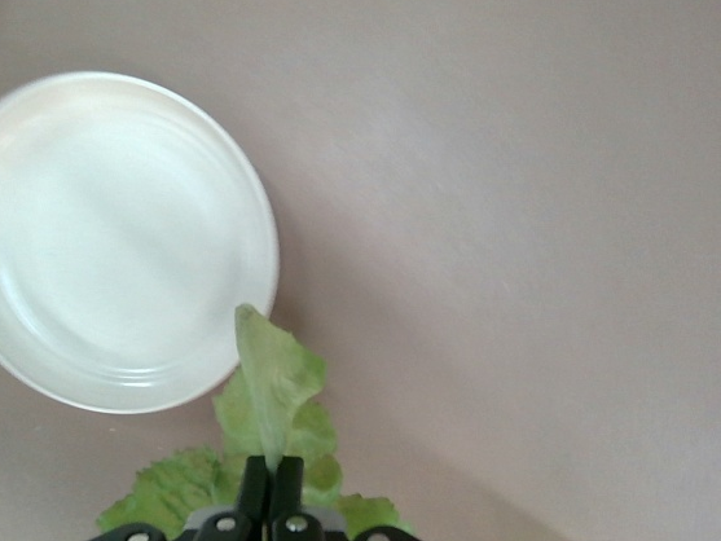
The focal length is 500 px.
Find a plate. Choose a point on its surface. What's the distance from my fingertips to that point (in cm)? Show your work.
Where the fingertips would meet: pixel (276, 488), depth ≈ 16.4 cm
Plate: pixel (106, 225), depth ≈ 30.6 cm
Ahead = object depth - fingertip depth = 30.6 - 16.4 = 14.2 cm
Right of the fingertips ≈ -11.4 cm
Down from the fingertips ≈ -10.9 cm
Straight-line distance = √(ahead² + right² + down²) = √(14.2² + (-11.4)² + (-10.9)²) = 21.2 cm
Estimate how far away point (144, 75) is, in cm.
29.1
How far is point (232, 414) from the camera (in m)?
0.17
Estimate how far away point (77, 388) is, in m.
0.32
